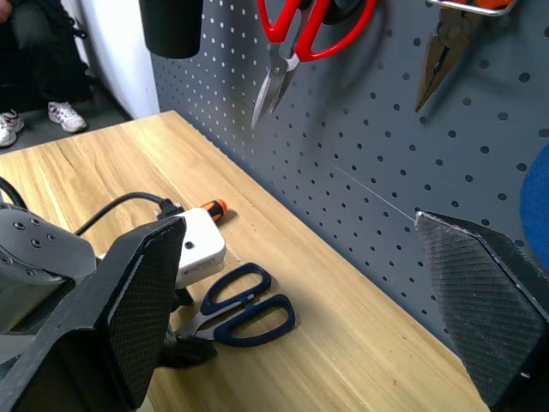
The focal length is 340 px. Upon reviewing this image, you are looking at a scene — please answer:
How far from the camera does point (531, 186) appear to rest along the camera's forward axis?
0.213 metres

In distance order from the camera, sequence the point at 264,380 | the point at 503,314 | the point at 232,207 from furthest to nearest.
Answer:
the point at 232,207 → the point at 264,380 → the point at 503,314

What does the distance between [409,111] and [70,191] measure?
437 mm

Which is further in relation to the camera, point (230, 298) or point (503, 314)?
point (230, 298)

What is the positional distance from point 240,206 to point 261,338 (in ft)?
0.599

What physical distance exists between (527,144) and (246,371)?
26.9 cm

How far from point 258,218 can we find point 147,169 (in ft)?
0.650

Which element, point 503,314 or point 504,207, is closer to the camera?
point 503,314

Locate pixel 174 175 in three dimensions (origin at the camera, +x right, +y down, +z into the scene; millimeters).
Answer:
(-140, -42, 497)

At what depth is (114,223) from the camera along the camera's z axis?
0.420 metres

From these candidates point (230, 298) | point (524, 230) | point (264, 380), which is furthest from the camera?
point (230, 298)

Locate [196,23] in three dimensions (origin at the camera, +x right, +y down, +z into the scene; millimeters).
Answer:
(-81, -200, 374)

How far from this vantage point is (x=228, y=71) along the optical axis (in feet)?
1.543

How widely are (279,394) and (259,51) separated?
353 mm

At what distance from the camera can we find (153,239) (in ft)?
0.260

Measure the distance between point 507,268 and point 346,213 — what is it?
1.059 ft

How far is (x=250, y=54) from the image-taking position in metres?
0.411

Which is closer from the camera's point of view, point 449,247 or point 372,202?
point 449,247

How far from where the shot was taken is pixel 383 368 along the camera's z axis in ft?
0.972

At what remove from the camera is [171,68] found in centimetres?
63.1

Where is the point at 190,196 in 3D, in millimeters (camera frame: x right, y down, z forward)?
(-109, -11, 463)

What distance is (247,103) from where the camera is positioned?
0.463 m

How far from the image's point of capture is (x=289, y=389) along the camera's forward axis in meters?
0.282
